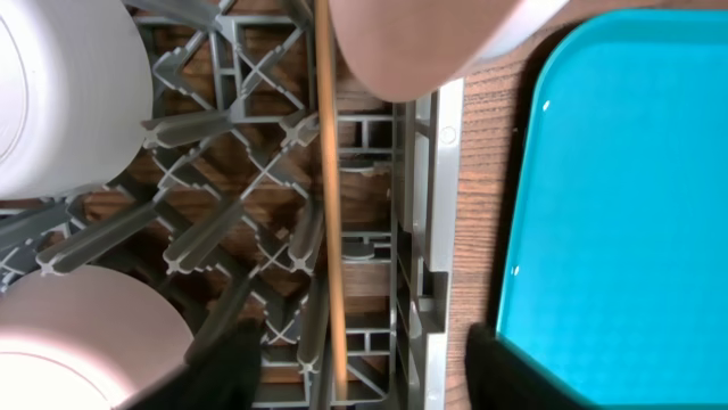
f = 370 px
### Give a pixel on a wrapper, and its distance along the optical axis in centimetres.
no wrapper in this image

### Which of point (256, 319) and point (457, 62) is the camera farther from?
point (256, 319)

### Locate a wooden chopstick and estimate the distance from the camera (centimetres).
(330, 228), 19.7 cm

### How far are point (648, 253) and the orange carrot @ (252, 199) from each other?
not in the image

